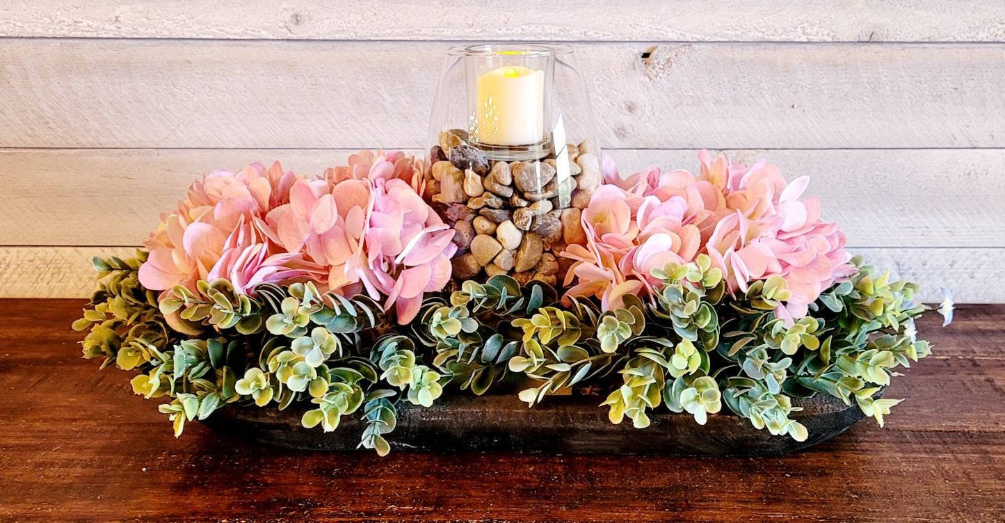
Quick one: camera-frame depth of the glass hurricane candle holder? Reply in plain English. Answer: Roughly 662 mm.
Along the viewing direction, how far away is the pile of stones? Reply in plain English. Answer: Approximately 657 mm.
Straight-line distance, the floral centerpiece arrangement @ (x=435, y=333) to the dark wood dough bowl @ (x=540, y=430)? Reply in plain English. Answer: Somewhere around 111 mm.
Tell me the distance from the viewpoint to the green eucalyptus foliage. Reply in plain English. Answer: About 651 mm.
